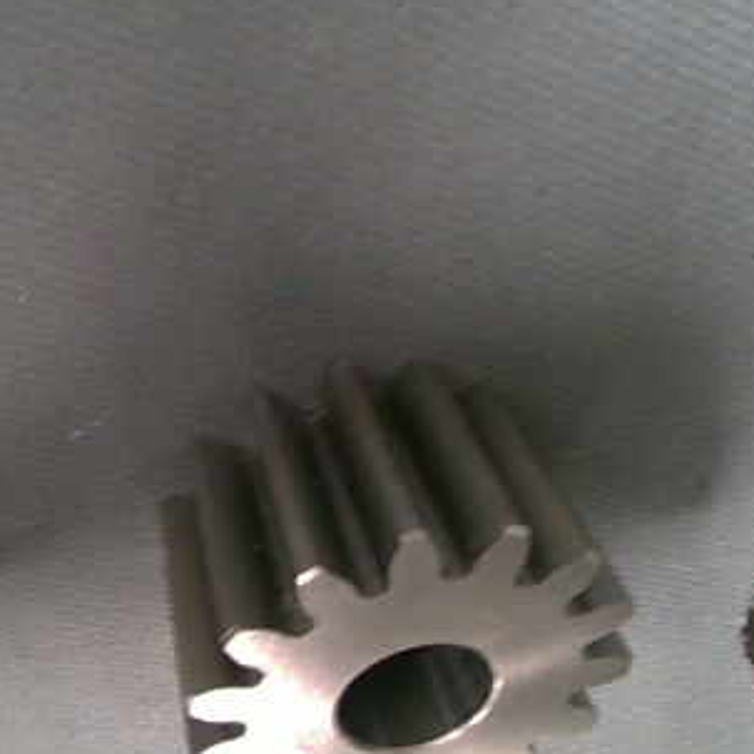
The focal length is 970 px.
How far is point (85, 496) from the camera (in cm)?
9.7
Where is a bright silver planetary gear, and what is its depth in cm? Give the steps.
Position in the image: (396, 608)
Edges: (174, 629), (601, 558)
Size in pixels = √((601 − 174)² + (629 − 558)²) = 433 px
True size ≈ 3.7 cm
Depth = focal length × true size ÷ size in pixels = 970 × 3.7 ÷ 433 = 8.3 cm
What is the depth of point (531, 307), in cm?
9.3
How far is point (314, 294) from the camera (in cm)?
8.8
